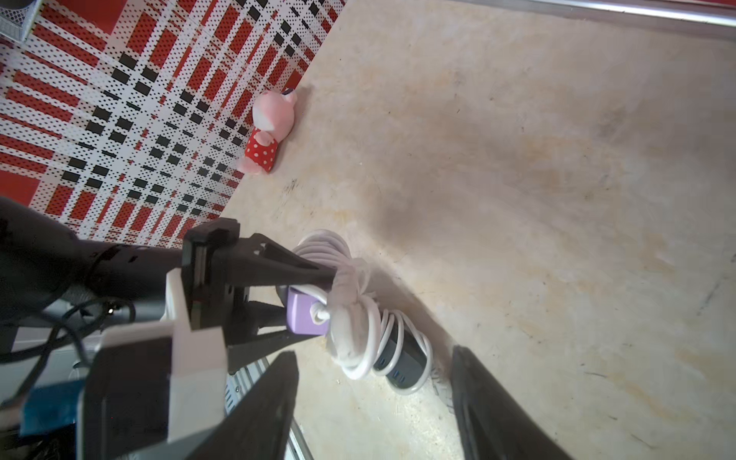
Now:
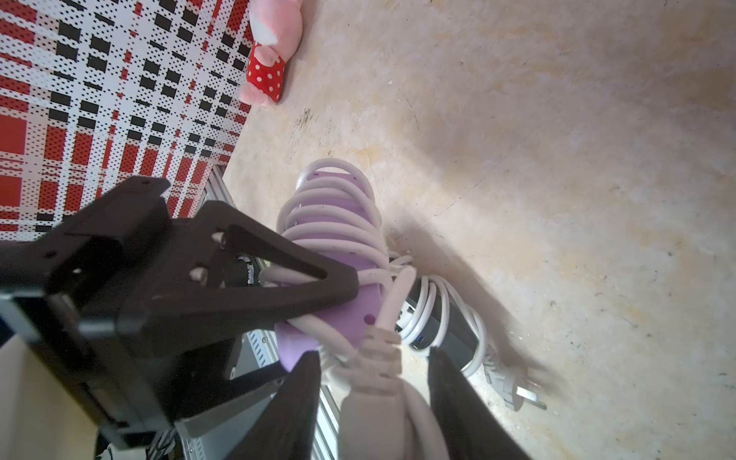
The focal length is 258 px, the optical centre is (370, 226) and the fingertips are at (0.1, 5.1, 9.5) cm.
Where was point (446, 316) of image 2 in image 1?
[401, 338]
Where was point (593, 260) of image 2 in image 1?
[501, 290]
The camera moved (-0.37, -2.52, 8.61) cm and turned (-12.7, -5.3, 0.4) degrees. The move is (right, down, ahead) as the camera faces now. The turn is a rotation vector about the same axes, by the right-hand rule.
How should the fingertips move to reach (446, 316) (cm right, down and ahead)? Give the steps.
Match in image 1: (401, 338)
Lens distortion: small, but non-square pixels can throw off triangulation
Depth by eye ≈ 24.9 cm
Right of the camera ≈ 7.4 cm
Down from the camera ≈ 8.1 cm
From the fingertips = (right, down, depth) - fingertips = (7.4, 8.1, 24.9) - (0.1, 5.1, 9.5) = (7.3, 3.0, 15.4) cm
Between the fingers? no
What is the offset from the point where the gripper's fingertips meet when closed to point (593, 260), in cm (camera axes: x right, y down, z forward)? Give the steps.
Match in image 1: (501, 290)
Lens distortion: small
With the camera's turn undone = (501, 290) rotated by (12.7, 5.3, -0.4) degrees = (528, 232)
Disparity in x = 528 - 593 = -65 px
Pixels from centre = 528 - 370 = 158 px
Depth = (focal length · move right - pixels from centre · move ahead) / disparity = (258 · (-0.37) - 158 · 8.61) / (-65) = (-95.46 - 1360.38) / (-65) = -1455.84 / (-65) = 22.4 cm
Right of the camera ≈ 19.4 cm
Down from the camera ≈ 2.8 cm
From the fingertips = (right, down, depth) - fingertips = (19.4, 2.8, 22.4) - (0.1, 5.1, 9.5) = (19.3, -2.3, 12.9) cm
Between the fingers? no
